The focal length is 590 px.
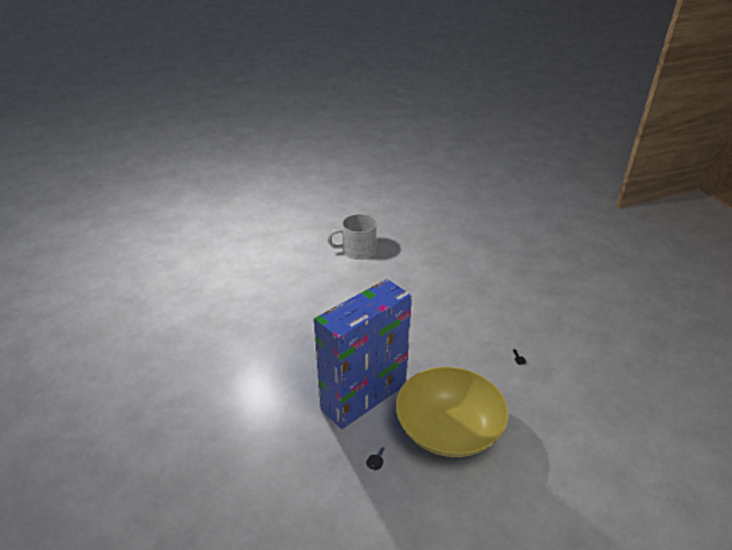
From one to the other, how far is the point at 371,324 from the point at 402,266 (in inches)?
18.95

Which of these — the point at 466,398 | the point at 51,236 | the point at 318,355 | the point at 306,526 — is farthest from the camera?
the point at 51,236

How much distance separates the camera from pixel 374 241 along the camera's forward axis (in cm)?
140.0

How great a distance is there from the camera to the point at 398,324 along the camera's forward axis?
3.190 ft

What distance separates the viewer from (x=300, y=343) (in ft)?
3.864

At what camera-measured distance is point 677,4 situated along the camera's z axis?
4.261 ft

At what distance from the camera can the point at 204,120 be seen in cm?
206.8

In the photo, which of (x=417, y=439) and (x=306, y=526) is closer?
(x=306, y=526)

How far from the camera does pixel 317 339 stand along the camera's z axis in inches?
36.76

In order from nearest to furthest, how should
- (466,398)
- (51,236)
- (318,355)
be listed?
(318,355)
(466,398)
(51,236)

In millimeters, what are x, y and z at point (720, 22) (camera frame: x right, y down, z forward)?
(823, -586, 1361)

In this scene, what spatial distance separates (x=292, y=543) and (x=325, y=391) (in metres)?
0.244

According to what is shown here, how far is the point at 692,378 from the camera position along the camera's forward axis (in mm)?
1098

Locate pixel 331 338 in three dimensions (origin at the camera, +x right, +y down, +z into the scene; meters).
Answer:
(-0.053, 0.096, 0.896)

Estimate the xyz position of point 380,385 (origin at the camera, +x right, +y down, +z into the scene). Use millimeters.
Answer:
(26, 192, 1025)

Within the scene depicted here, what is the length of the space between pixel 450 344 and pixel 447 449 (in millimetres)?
259

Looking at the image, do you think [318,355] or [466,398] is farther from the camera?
[466,398]

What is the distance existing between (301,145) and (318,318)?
1.113 m

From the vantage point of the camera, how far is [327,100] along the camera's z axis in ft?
7.310

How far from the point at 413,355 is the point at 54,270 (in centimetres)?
84.9

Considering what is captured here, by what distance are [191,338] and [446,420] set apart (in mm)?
535

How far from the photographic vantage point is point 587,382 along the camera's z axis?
1091 millimetres
